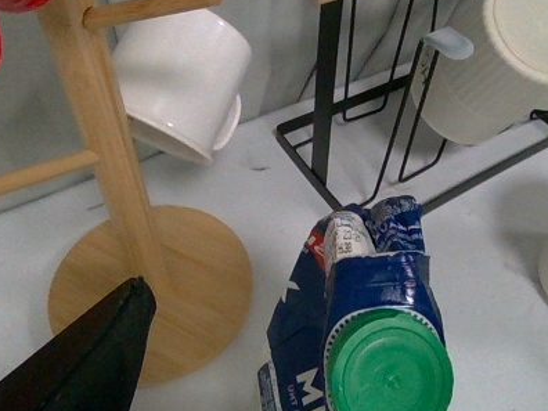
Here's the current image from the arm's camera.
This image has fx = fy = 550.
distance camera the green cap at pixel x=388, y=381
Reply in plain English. 12.9 centimetres from the camera.
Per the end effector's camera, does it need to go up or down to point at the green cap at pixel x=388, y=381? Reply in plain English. Go down.
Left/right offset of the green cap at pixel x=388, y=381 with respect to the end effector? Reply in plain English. 0.8 centimetres to the right, more or less.
